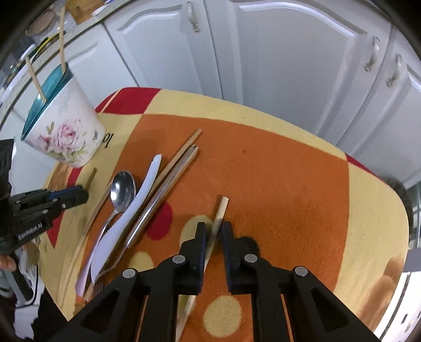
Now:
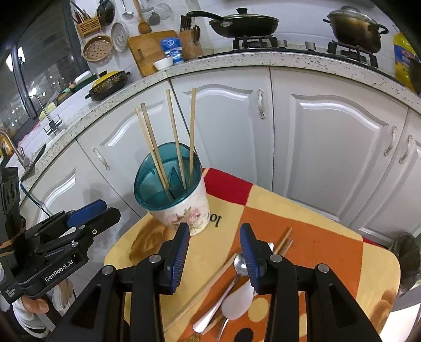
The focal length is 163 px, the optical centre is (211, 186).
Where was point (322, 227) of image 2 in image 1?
[261, 128]
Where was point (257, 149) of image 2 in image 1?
[199, 69]
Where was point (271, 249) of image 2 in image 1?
[157, 164]
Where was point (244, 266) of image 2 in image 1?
[113, 195]
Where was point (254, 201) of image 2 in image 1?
[156, 106]
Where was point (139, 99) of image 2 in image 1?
[69, 50]
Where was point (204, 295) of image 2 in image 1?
[84, 243]
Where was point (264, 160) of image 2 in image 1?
[209, 81]
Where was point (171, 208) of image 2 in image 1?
[32, 129]
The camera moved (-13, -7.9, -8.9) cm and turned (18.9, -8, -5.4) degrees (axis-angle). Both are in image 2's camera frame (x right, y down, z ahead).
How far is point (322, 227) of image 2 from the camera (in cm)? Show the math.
Match in image 1: (261, 128)
Lens distortion: too large to triangulate
Depth by eye ≈ 24.6 cm
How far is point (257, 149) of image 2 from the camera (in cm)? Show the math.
Match in image 1: (199, 69)
Lens distortion: too large to triangulate
Depth by eye ≈ 63.2 cm
